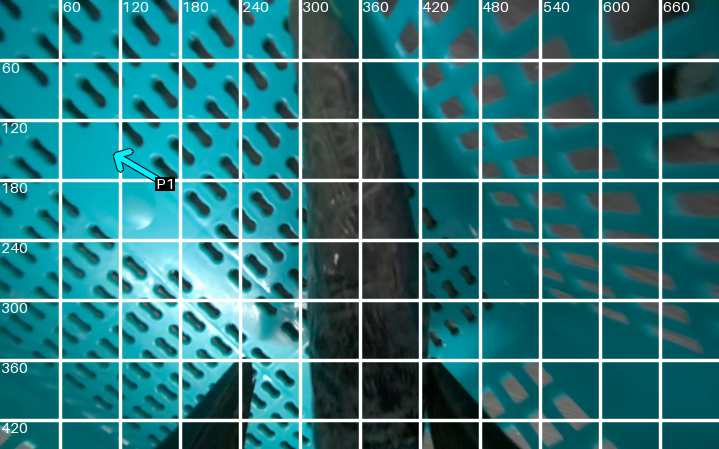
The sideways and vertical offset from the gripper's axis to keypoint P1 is 8 centimeters to the left and 7 centimeters up.
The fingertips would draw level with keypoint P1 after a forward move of 3 centimeters.
